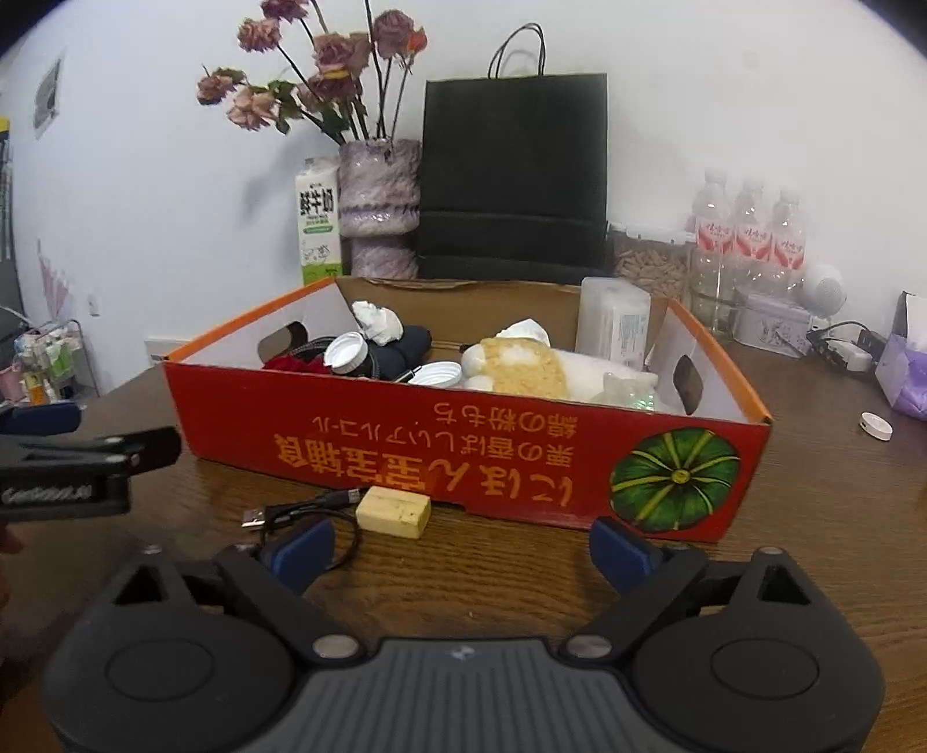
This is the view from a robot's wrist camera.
longest extent of the pale yellow rectangular eraser block at (394, 510): 3.5 centimeters
sensor-to-pale yellow rectangular eraser block at (394, 510) distance: 20.2 centimeters
the pale yellow rectangular eraser block at (394, 510) - width: 2.3 centimeters
the pale yellow rectangular eraser block at (394, 510) → the wooden worktop at (811, 492) length: 26.8 centimeters
